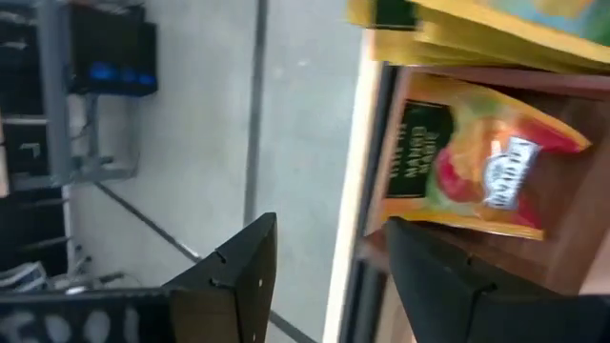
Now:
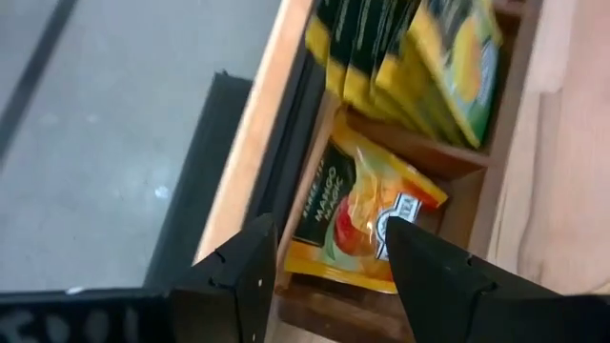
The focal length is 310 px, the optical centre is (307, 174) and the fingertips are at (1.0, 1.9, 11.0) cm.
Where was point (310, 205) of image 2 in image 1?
[399, 166]
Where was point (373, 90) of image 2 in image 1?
[429, 49]
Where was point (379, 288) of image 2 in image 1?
[500, 231]
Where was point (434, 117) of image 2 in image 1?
[527, 51]
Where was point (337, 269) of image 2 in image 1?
[447, 215]
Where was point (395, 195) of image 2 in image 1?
[506, 140]
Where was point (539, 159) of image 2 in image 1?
out of view
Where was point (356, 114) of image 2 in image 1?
[436, 70]
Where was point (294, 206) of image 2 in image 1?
[385, 168]
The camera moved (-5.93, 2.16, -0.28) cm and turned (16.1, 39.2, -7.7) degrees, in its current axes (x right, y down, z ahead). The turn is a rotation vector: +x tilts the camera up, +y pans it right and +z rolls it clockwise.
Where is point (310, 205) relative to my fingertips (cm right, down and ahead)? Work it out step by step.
Same point in image 1: (399, 166)
Lens distortion: small
Corrected for the turn = (399, 166) rotated by (-16.1, -39.2, 7.7) degrees = (169, 258)
Disparity in x = 169 - 310 = -141 px
Pixels from centre = 169 - 307 = -138 px
Depth = (focal length * move right - pixels from centre * move ahead) / disparity = (310 * (-5.93) - (-138) * (-0.28)) / (-141) = (-1838.3 - 38.64) / (-141) = -1876.94 / (-141) = 13.3 cm
Right of the camera = (x - centre x) * depth / focal length = (310 - 307) * 13.3 / 310 = 0.1 cm
Down from the camera = (y - centre y) * depth / focal length = (205 - 174) * 13.3 / 310 = 1.3 cm
Offset = (right, down, depth) - fingertips = (0.1, 1.3, 13.3) - (1.0, 1.9, 11.0) = (-0.9, -0.6, 2.3) cm
Between the fingers? no
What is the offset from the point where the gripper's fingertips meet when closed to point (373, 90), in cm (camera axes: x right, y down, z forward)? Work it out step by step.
Same point in image 1: (429, 49)
Lens distortion: small
Corrected for the turn = (429, 49) rotated by (-16.1, -39.2, 7.7) degrees = (215, 149)
Disparity in x = 215 - 373 = -158 px
Pixels from centre = 215 - 307 = -92 px
Depth = (focal length * move right - pixels from centre * move ahead) / disparity = (310 * (-5.93) - (-92) * (-0.28)) / (-158) = (-1838.3 - 25.76) / (-158) = -1864.06 / (-158) = 11.8 cm
Right of the camera = (x - centre x) * depth / focal length = (373 - 307) * 11.8 / 310 = 2.5 cm
Down from the camera = (y - centre y) * depth / focal length = (90 - 174) * 11.8 / 310 = -3.2 cm
Offset = (right, down, depth) - fingertips = (2.5, -3.2, 11.8) - (1.0, 1.9, 11.0) = (1.5, -5.1, 0.8) cm
Between the fingers? no
